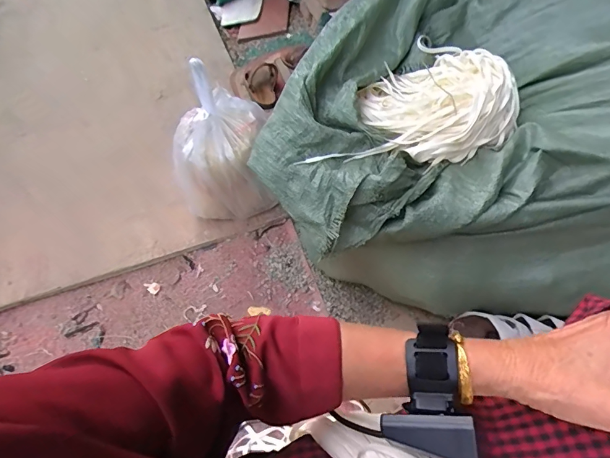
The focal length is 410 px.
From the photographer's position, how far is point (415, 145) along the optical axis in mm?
649

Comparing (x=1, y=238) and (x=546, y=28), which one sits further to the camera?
(x=1, y=238)

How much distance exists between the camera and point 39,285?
35.30 inches

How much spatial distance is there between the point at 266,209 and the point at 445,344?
0.74m

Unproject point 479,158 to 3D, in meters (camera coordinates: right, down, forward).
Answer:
(0.280, -0.114, 0.663)

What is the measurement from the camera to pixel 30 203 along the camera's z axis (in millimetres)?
1266

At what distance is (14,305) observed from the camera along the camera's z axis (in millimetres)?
889

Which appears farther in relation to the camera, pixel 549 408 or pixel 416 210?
pixel 416 210

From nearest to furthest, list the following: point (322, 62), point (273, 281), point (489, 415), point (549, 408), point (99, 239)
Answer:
point (549, 408) < point (489, 415) < point (322, 62) < point (273, 281) < point (99, 239)

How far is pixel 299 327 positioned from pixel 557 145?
46.8cm

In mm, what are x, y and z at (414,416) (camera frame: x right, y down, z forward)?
(81, 138, 305)

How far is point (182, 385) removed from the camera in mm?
259

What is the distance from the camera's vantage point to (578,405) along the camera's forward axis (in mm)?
259

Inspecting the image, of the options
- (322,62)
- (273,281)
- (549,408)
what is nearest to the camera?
(549,408)

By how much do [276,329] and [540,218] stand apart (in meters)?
0.46

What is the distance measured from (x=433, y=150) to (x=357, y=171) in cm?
13.1

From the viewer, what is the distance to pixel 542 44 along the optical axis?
729mm

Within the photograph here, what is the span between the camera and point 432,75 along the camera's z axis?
0.68 meters

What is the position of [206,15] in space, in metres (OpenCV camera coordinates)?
(-0.392, -0.847, 1.642)

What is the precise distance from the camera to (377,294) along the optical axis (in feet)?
2.86

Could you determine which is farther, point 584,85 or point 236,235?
point 236,235

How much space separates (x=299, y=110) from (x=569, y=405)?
51.7 cm

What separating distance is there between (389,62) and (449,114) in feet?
0.53
